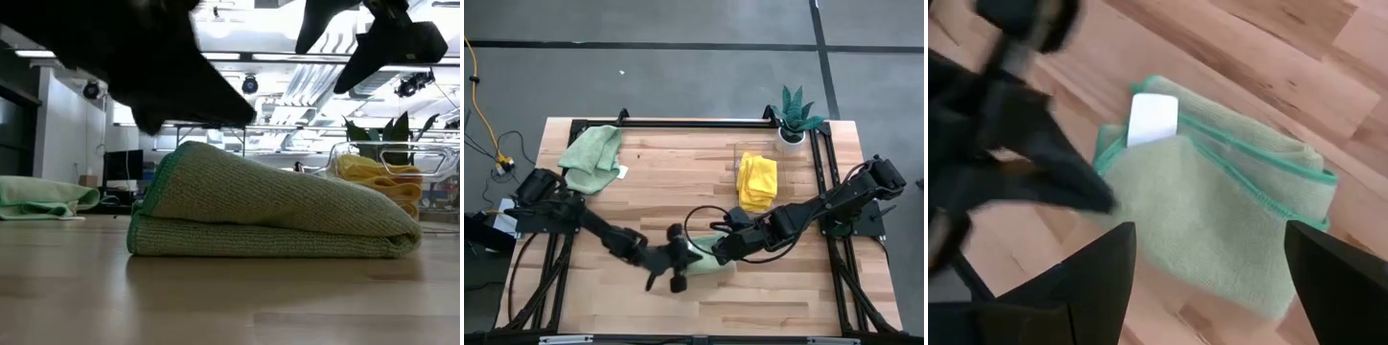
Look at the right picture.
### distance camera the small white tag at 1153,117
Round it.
25 centimeters

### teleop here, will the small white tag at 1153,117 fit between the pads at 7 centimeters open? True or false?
True

